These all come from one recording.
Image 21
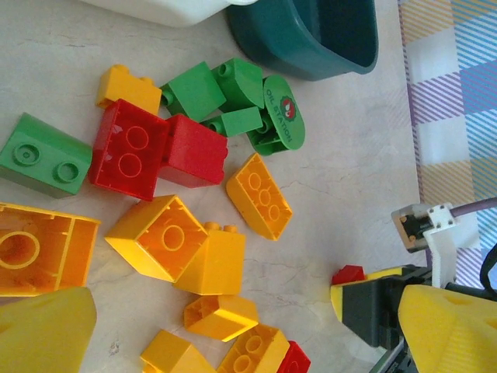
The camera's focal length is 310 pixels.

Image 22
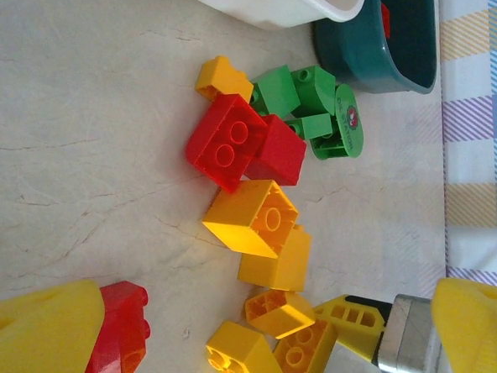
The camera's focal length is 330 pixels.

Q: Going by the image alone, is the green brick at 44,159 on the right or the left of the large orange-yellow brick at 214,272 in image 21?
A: left
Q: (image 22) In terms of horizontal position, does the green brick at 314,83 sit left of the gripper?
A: no
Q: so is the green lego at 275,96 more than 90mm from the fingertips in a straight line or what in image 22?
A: yes
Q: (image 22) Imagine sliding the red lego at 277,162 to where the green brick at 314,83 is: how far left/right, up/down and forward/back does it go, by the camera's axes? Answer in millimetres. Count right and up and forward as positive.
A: +28, +59, +36
